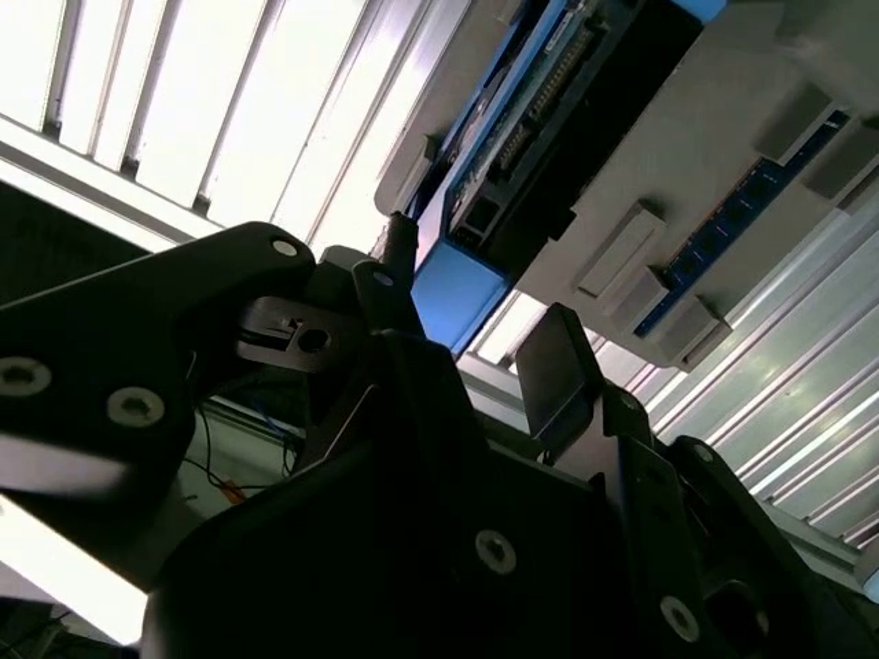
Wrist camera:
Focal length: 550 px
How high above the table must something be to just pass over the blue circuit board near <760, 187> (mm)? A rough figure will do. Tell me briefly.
The top of the blue circuit board near <760, 187> is 30 mm above the table.
